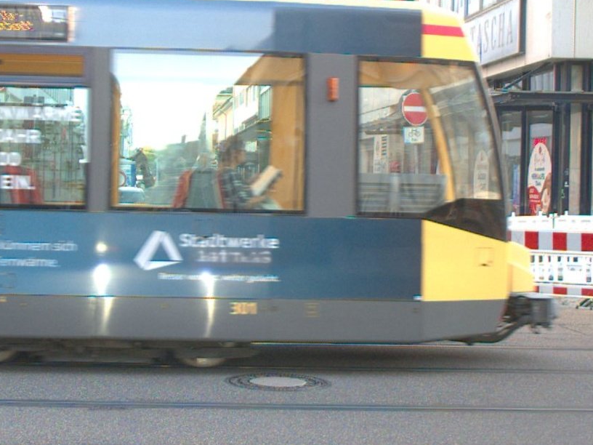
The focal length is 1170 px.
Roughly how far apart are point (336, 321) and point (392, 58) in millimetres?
2116

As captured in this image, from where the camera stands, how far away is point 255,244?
9491mm

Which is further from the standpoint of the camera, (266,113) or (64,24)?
(266,113)

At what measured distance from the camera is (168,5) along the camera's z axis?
369 inches

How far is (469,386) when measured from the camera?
30.6ft

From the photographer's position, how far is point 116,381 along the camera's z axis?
8.99 meters

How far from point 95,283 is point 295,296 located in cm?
161

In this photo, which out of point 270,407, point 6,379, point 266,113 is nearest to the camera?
point 270,407

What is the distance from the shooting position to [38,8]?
9294 millimetres

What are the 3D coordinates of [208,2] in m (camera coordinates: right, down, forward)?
(-0.71, -1.70, 9.47)

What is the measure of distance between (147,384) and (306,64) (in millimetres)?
4136

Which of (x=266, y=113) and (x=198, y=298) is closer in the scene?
(x=198, y=298)

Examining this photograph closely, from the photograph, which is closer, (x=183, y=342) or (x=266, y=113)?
(x=183, y=342)

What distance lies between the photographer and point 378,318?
9.72 meters

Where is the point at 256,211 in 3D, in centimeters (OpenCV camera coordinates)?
(-33, -9, 955)

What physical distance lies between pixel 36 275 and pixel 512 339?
4458 millimetres

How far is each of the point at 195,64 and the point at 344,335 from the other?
338cm

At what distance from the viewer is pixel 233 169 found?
31.7ft

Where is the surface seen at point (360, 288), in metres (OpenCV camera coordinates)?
(0.52, 0.51, 9.68)

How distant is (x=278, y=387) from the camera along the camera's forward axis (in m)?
8.94

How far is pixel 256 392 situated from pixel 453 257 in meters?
2.15

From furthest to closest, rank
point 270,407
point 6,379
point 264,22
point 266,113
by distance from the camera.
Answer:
point 266,113 > point 264,22 > point 6,379 > point 270,407

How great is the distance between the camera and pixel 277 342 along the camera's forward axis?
1008cm
